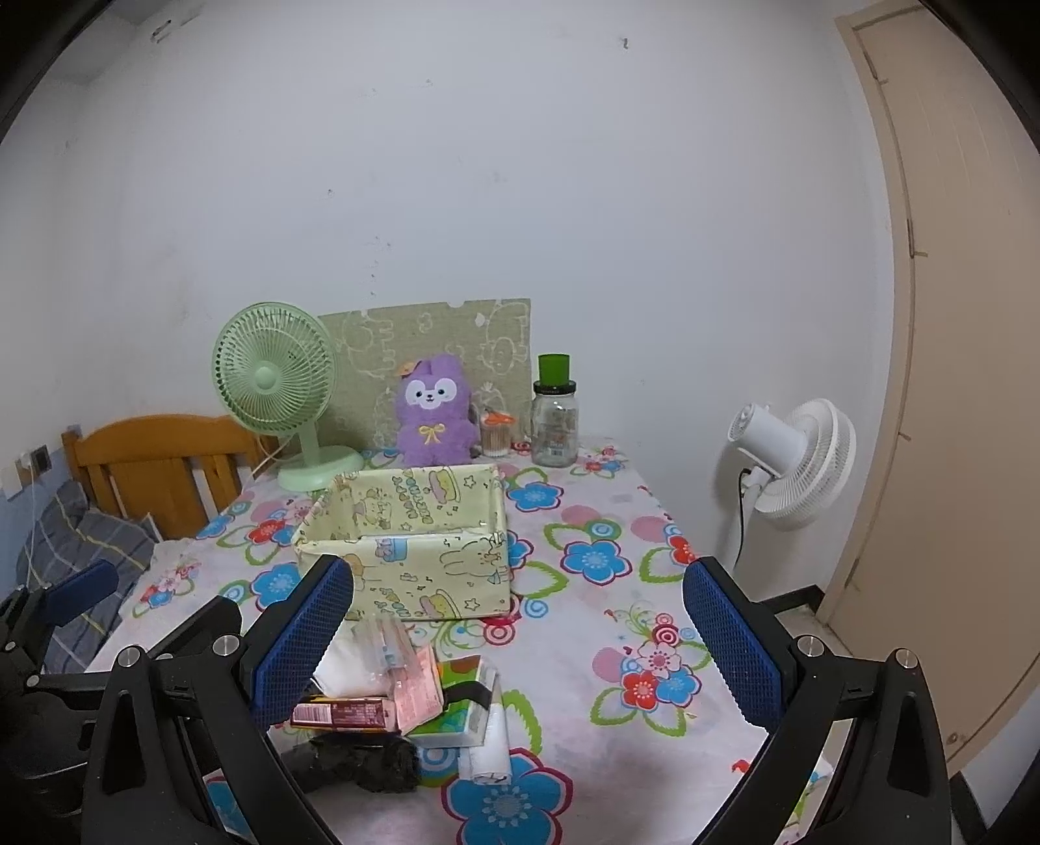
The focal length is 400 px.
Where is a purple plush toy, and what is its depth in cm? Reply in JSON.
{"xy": [435, 435], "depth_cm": 66.4}
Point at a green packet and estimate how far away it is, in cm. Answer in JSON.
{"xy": [467, 678], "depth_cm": 25.5}
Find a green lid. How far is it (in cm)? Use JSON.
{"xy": [554, 368], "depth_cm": 64.0}
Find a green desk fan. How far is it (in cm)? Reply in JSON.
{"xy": [272, 353], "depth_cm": 50.5}
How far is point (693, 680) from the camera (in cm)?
27.2
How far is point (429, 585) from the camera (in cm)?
33.6
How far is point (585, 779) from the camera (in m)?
0.202
